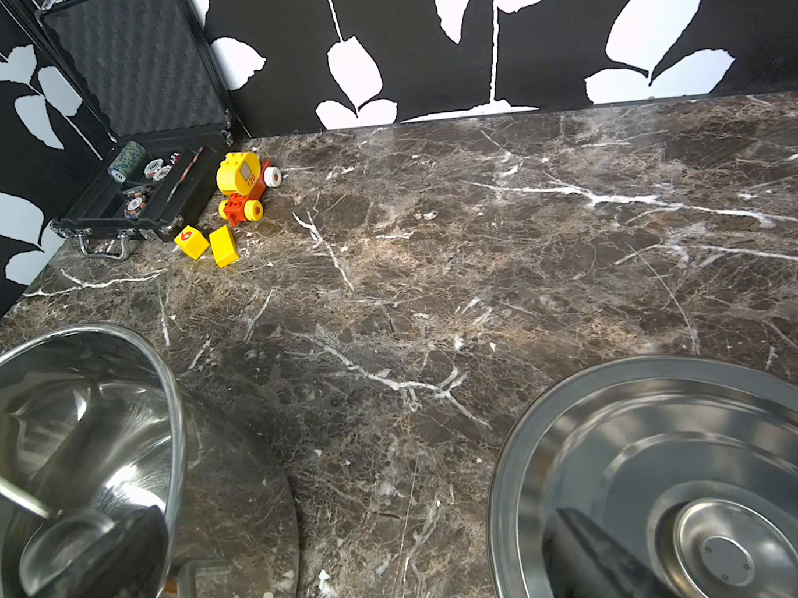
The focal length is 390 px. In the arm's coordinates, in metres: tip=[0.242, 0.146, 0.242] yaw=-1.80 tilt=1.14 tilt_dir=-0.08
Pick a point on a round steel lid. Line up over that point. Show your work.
Round steel lid: pixel (745, 486)
Where the gripper would land: (454, 590)
Gap right in the picture ~ 0.187 m
Gap up in the picture ~ 0.049 m
Picture right, in the arm's axes = (cos(yaw), sin(yaw)) = (cos(-1.80), sin(-1.80)) = (-0.227, -0.974)
Picture up, in the arm's axes = (-sin(yaw), cos(yaw)) = (0.974, -0.227)
Move = gap right * picture right + gap up * picture up = 0.187 * (-0.227, -0.974) + 0.049 * (0.974, -0.227) = (0.005, -0.193) m
New position = tip + move = (0.242, 0.146) + (0.005, -0.193) = (0.247, -0.047) m
Distance to move = sqrt(0.005**2 + (-0.193)**2) = 0.193 m
Lined up before moving (within 0.02 m)? 0.193 >= 0.02, so no
